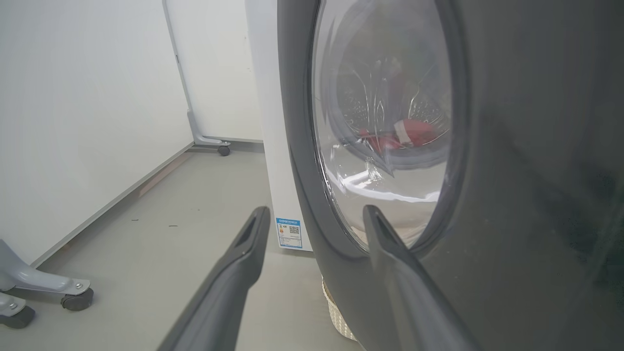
(1) How far does the blue label sticker near (291,233) lie from the point of view of this shot?
A: 60.1 cm
B: 30.9 cm
Solution: A
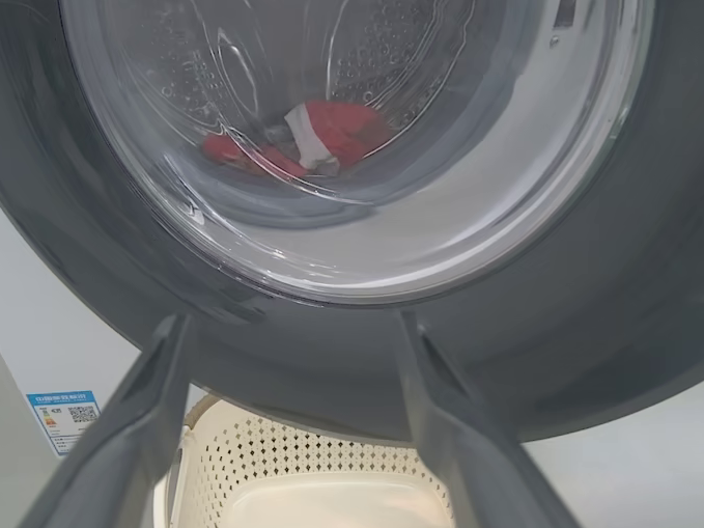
(2) How far does the point at (687,420) lie from the point of view of this shot?
A: 101.6 cm
B: 266.9 cm
C: 164.7 cm
D: 62.7 cm
Solution: D
